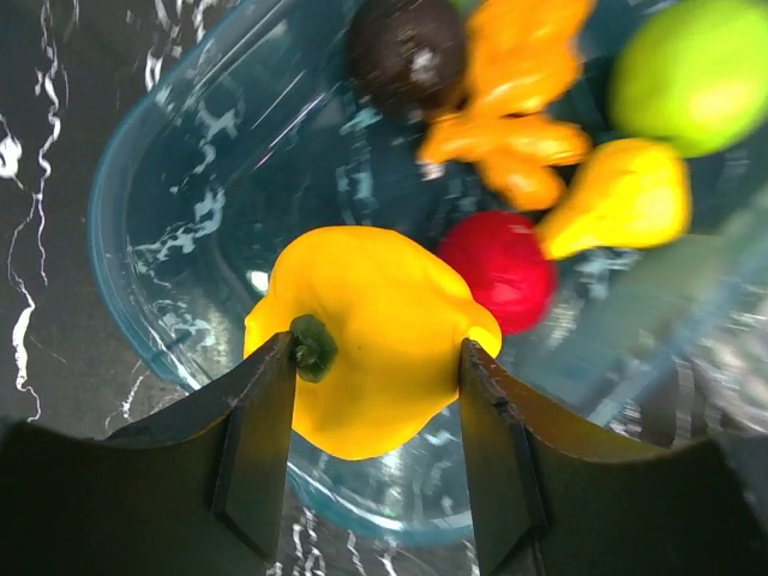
If detections are sorted by top-left-origin y in ascending order, which comes first, the yellow bell pepper at x=372, y=329 or the dark plum at x=409, y=47?
Answer:
the dark plum
First claim: the dark plum at x=409, y=47 is closer to the camera than the yellow bell pepper at x=372, y=329. Second claim: the yellow bell pepper at x=372, y=329 is closer to the camera than the dark plum at x=409, y=47. Which should be accepted, the first claim or the second claim?
Answer:
the second claim
Splitting the image down the middle, would the left piece hold less or more of the lime-green apple at x=696, y=72 than the right piece?
Answer:
less
If the robot visits the red ball at x=504, y=271 first and then the lime-green apple at x=696, y=72, which way does it travel between them, left or right?
Answer:
right
If the photo were rotated 180 degrees, which side of the yellow bell pepper at x=372, y=329 would the yellow pear at x=619, y=198 be on, right or left?
Answer:
left
If this photo were flipped top-to-bottom, would the yellow bell pepper at x=372, y=329 be to the right or left of the yellow pear at x=619, y=198?
Answer:
left
